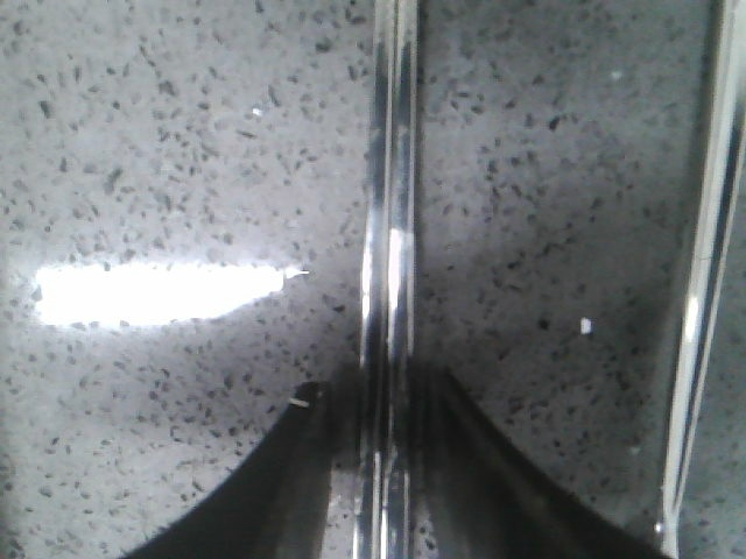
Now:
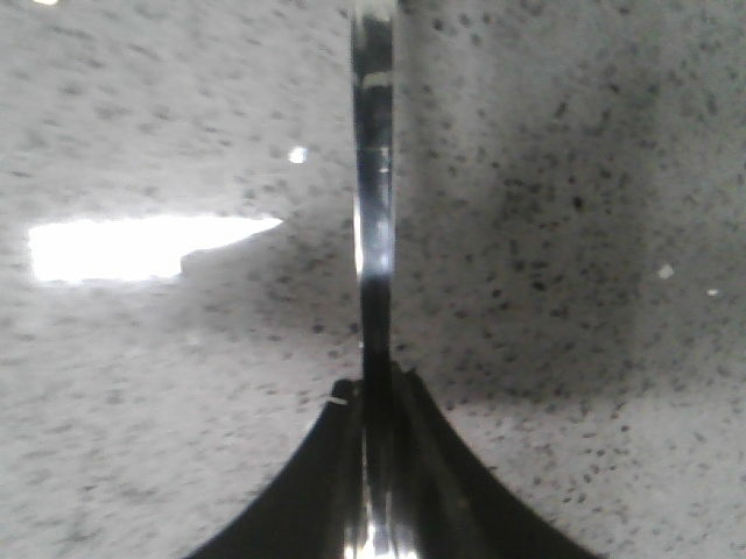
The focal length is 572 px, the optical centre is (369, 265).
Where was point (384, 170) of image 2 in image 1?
moved
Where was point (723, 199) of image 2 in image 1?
out of view
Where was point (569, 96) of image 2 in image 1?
out of view
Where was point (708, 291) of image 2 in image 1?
out of view
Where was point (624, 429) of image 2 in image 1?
out of view
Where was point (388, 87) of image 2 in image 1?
moved
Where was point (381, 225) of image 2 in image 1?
moved
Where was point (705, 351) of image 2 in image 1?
out of view
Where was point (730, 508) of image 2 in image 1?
out of view
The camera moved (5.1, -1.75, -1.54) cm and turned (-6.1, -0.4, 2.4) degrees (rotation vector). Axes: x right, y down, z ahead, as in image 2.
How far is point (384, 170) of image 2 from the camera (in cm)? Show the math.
Match in image 1: it moved, so can't triangulate
Depth ≈ 8.4 cm
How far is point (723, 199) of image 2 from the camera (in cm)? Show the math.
Match in image 1: out of view, so can't triangulate
Depth ≈ 12.9 cm
